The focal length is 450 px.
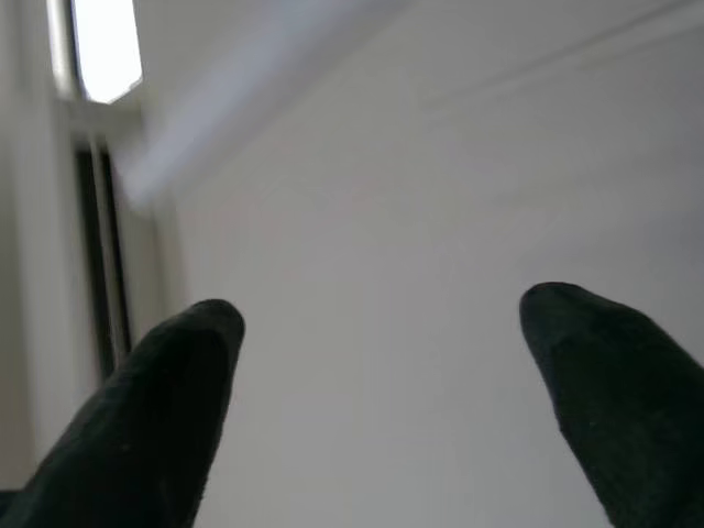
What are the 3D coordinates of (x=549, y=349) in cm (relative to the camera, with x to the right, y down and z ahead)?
(3.7, 1.6, 8.6)

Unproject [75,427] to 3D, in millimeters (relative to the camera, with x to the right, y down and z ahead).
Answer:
(-39, 23, 62)

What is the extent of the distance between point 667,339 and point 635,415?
0.047ft

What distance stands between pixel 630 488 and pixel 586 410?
1.3 centimetres

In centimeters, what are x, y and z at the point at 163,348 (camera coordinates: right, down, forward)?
(-3.1, 1.4, 7.2)

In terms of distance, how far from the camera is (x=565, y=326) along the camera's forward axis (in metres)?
0.083

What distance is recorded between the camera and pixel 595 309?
8.1 centimetres

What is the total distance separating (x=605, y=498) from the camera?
70 mm

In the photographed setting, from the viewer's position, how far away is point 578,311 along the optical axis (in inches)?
3.27

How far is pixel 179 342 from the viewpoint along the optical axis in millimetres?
74

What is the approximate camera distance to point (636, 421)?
0.215 ft

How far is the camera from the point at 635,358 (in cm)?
7.0

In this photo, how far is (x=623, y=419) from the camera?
2.65 inches

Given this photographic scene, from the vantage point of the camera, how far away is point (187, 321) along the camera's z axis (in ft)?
0.265
